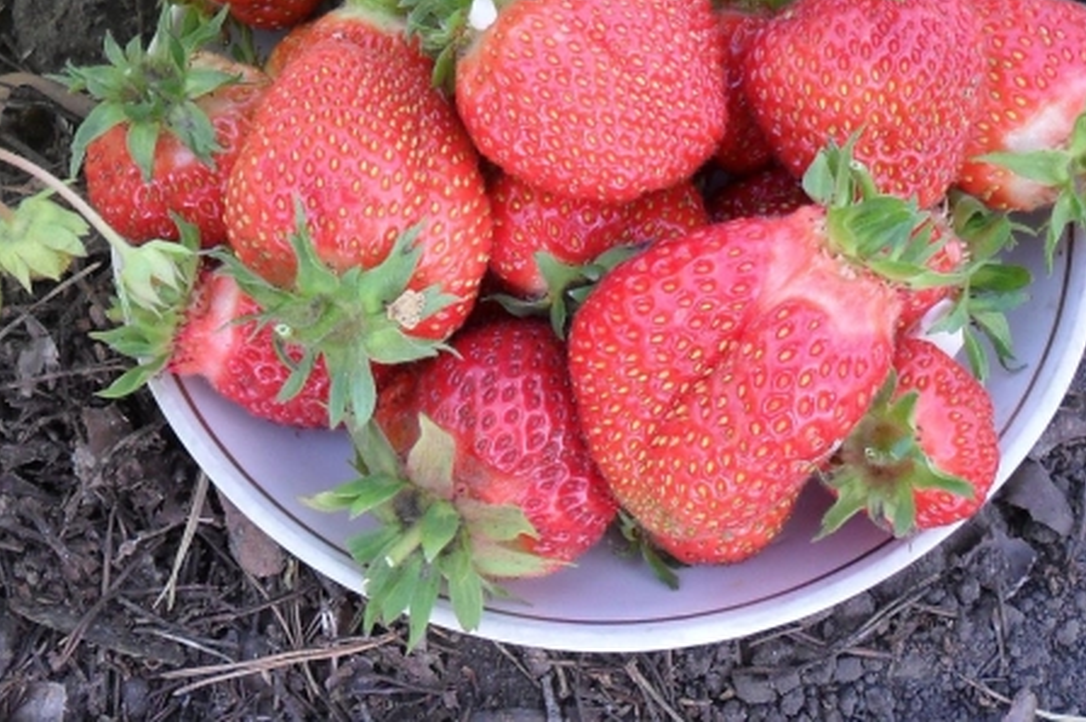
Q: What would you say the width of the ripe red strawberry near (x=357, y=209) is? (Unit: inches)
A: 1.9 in.
Q: The ripe red strawberry near (x=357, y=209), length end to end? (Unit: inches)
A: 3.0 in.
Q: Let me know the length of the green strawberry calyx near (x=427, y=531). (Unit: inches)
A: 1.6 in.
Q: How much is the distance from the pile of strawberries near (x=624, y=168) to the ripe red strawberry near (x=357, y=209)? (Unit: inches)
A: 1.9 in.
